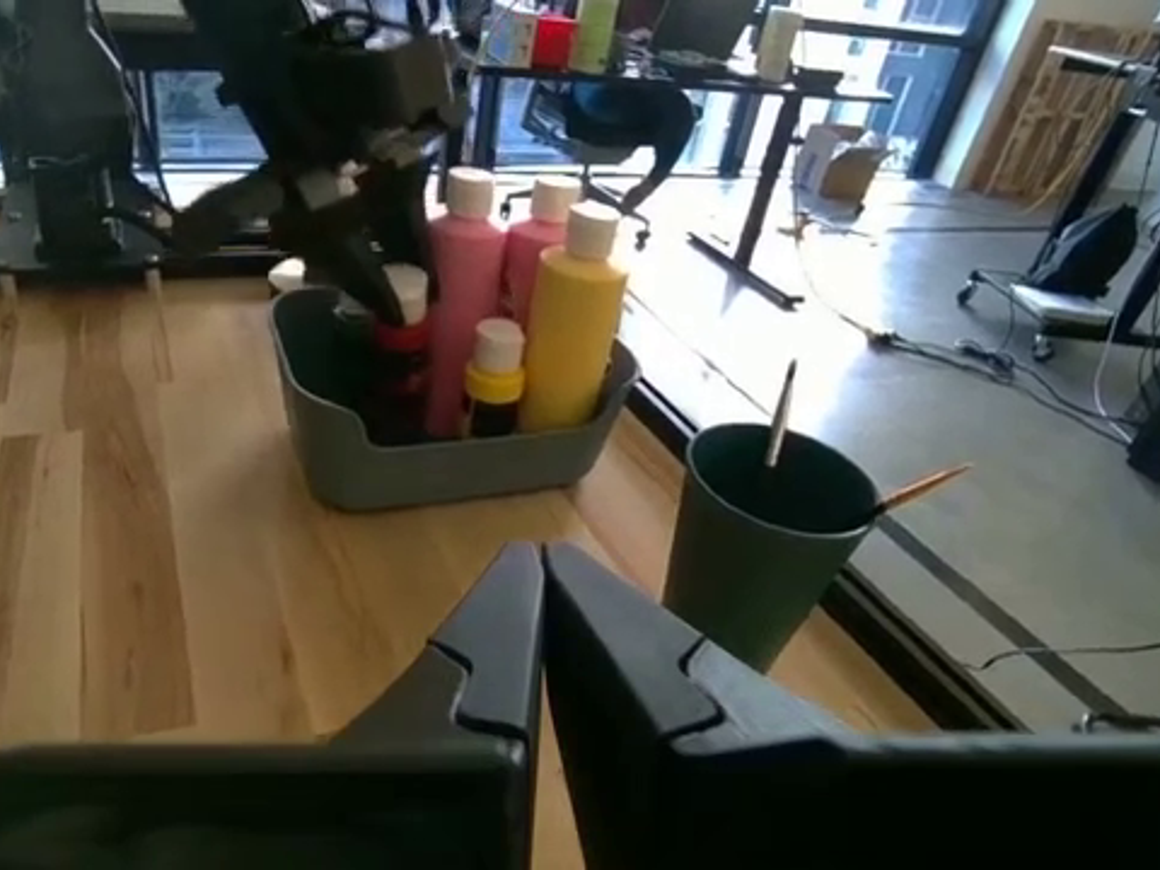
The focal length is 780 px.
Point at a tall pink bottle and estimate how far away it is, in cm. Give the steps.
Pixel: (465, 230)
Edges: (463, 405), (469, 168)
Size in pixels = sqrt((469 - 463)**2 + (405 - 168)**2) = 237 px
Physical size ~ 13.3 cm
Distance from the camera = focal length * physical size / size in pixels = 780 * 13.3 / 237 = 43.8 cm
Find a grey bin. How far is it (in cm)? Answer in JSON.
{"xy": [361, 474], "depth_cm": 41.8}
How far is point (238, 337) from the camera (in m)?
0.598
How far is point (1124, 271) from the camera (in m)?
3.100
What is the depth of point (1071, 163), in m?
4.585
